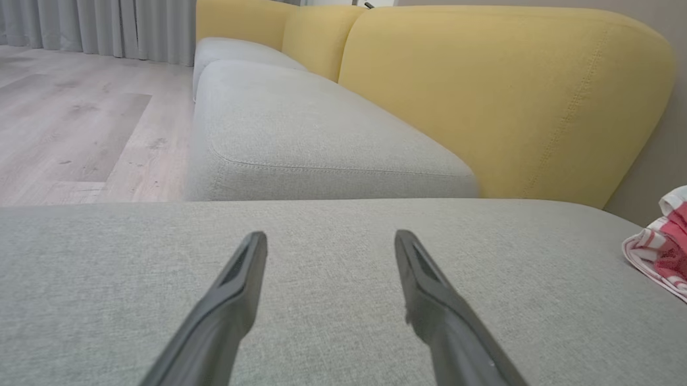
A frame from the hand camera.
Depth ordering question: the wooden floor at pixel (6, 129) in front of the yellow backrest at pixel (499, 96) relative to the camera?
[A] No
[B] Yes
[A] No
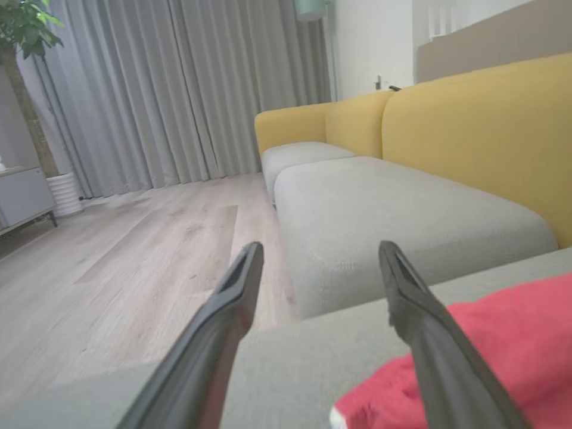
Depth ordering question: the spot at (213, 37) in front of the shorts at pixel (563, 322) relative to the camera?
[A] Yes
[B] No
[B] No
